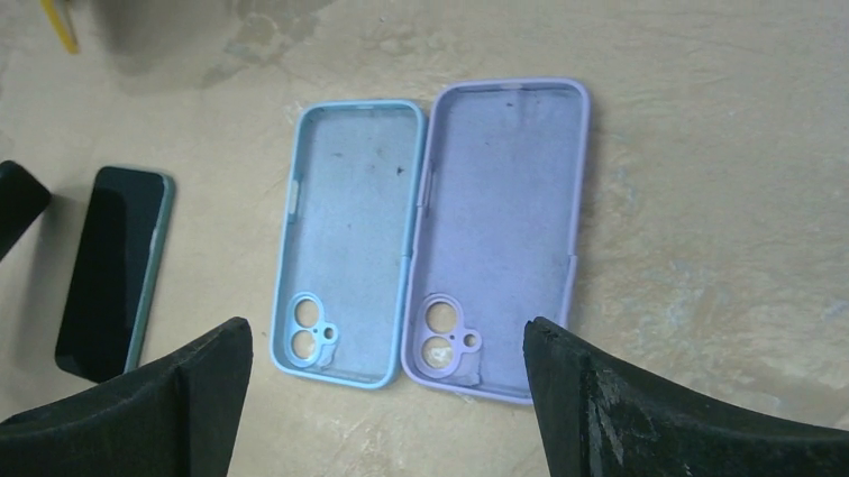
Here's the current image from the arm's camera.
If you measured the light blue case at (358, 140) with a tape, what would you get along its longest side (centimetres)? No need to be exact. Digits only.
15
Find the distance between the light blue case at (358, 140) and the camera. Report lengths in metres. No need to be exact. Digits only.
0.27
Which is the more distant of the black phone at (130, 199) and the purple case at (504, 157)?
black phone
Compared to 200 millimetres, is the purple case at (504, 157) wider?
no
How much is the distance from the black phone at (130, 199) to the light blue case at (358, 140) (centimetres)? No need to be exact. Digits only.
17
